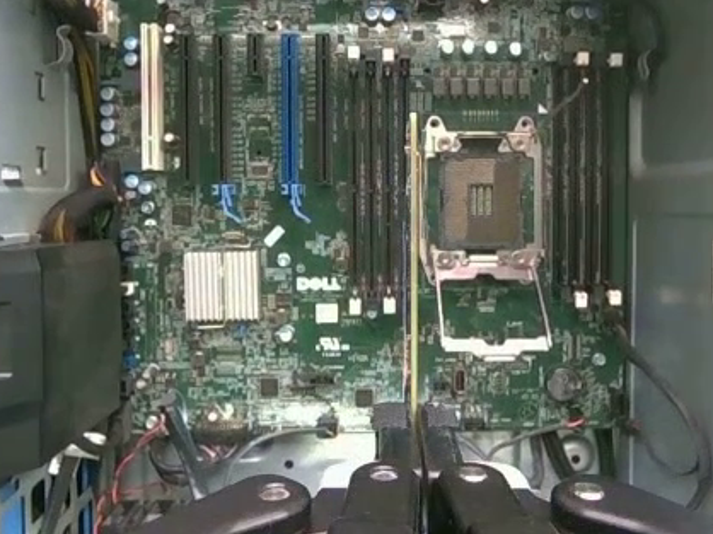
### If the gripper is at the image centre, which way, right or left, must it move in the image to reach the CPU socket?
right

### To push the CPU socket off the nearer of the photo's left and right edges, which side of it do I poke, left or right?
left

